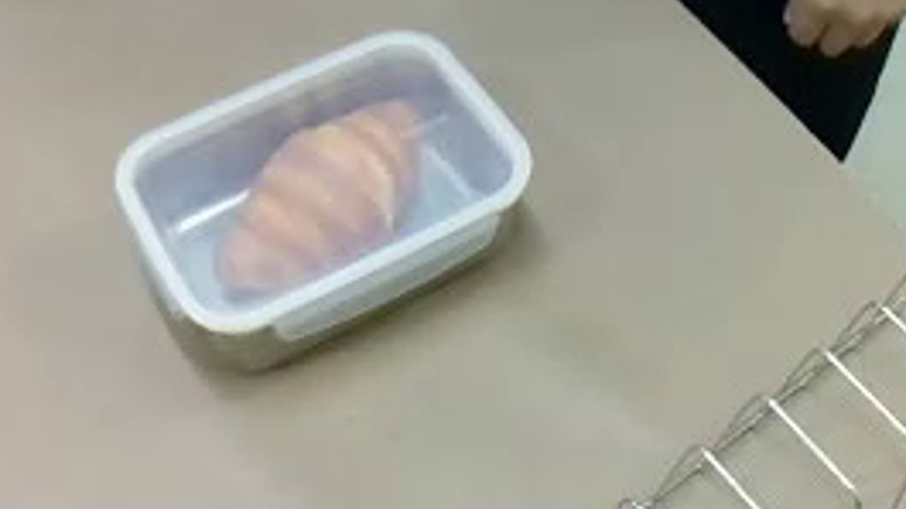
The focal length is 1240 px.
The true length of the container near (186, 172), not its pixel size, is 202 millimeters.
